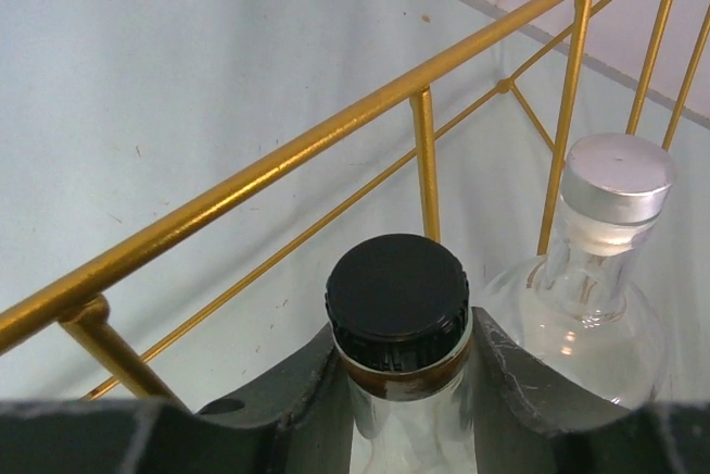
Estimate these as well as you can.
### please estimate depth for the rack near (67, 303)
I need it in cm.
7.0 centimetres

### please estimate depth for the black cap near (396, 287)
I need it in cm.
9.1 centimetres

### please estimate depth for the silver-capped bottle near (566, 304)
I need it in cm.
18.4 centimetres

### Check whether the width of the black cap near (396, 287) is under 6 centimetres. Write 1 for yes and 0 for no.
1

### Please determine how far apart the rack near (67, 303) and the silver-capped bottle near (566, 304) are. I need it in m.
0.159 metres

